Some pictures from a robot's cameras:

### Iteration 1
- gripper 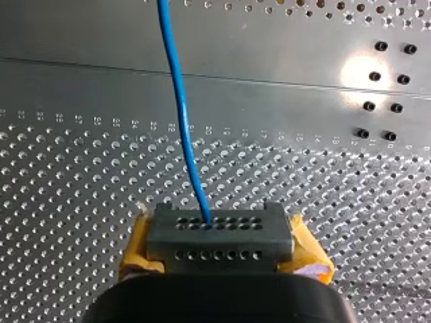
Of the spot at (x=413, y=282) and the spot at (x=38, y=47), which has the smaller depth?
The spot at (x=38, y=47).

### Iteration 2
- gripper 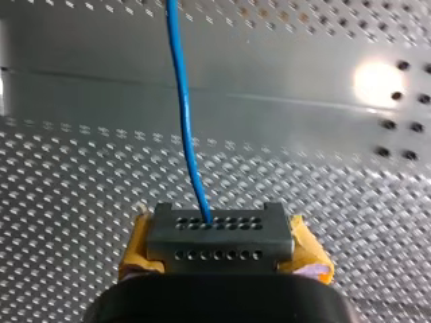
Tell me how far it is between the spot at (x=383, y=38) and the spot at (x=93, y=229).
~37.9 centimeters.
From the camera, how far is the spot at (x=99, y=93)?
~43.4 centimeters.
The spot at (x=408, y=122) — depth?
~43.7 centimeters.

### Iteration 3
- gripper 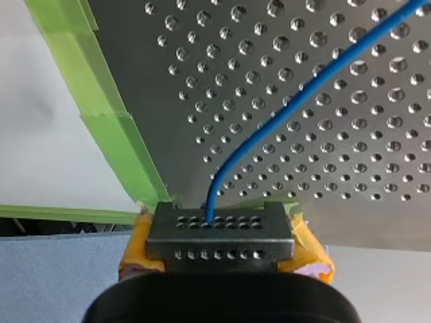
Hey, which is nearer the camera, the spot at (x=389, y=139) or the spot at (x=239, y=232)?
The spot at (x=239, y=232).
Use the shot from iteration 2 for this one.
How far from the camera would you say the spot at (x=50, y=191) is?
~46.5 centimeters.
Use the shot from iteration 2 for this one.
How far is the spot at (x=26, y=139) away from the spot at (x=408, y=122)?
~41.5 centimeters.
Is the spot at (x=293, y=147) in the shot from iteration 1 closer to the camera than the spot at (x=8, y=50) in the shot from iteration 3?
No.
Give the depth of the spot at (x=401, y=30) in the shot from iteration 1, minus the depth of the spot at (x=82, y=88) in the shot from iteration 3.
12.1 centimeters.
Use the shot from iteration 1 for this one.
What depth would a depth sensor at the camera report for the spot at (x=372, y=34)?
~41.6 centimeters.
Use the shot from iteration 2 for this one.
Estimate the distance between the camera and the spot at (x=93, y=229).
~47.8 centimeters.
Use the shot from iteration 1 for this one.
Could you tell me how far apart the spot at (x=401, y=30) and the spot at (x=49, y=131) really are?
~38.1 centimeters.
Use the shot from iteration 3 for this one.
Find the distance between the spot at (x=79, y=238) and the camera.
~44.4 centimeters.
